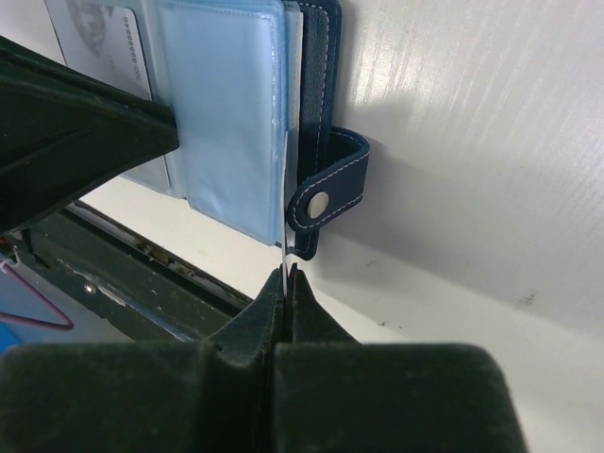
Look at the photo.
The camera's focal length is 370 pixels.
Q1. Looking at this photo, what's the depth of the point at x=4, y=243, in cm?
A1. Roughly 41.6 cm.

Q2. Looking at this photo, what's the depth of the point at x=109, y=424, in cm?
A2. Roughly 3.0 cm.

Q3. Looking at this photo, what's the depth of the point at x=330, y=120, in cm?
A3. Roughly 13.1 cm.

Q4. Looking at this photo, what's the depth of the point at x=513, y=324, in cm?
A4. Roughly 14.4 cm.

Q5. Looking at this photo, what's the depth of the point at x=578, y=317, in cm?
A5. Roughly 12.9 cm.

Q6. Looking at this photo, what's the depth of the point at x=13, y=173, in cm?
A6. Roughly 13.5 cm.

